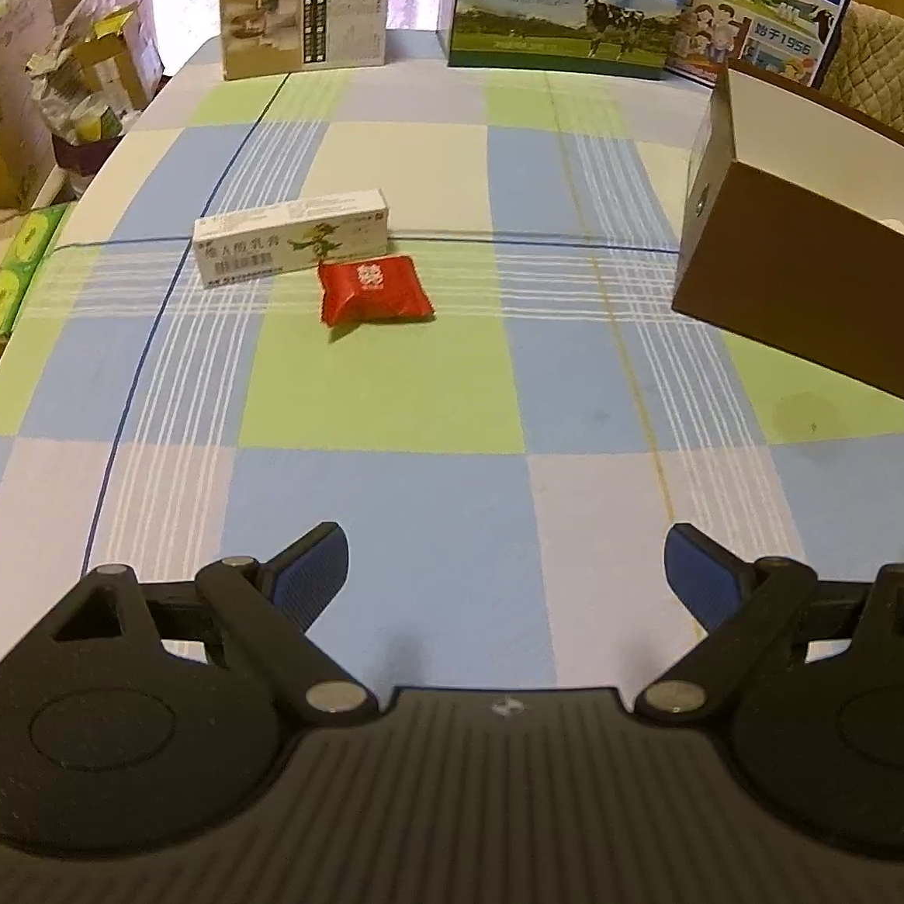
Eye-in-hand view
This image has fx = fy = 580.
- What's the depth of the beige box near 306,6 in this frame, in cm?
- 47.8 cm
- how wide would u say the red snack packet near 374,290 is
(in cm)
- 3.8 cm
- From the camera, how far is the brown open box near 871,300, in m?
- 0.318 m
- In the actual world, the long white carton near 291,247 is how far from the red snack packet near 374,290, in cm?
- 7.1 cm
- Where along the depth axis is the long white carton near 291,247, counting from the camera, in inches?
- 13.5 in
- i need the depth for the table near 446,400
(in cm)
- 31.0 cm
